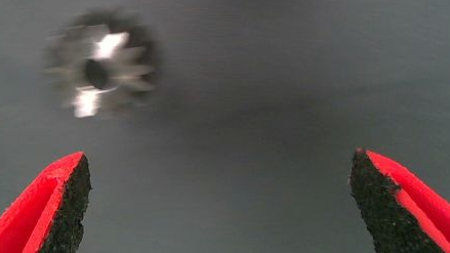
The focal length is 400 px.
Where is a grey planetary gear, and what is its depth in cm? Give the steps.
Location: (99, 67)
Edge pixels: (80, 17), (124, 106)
Size in the image = √((124 - 80)² + (106 - 17)²) = 99 px
Physical size ≈ 4.3 cm
Distance from the camera = focal length × physical size / size in the image = 400 × 4.3 / 99 = 17.4 cm
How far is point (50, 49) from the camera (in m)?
0.176
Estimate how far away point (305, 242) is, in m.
0.214
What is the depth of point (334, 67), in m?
0.164
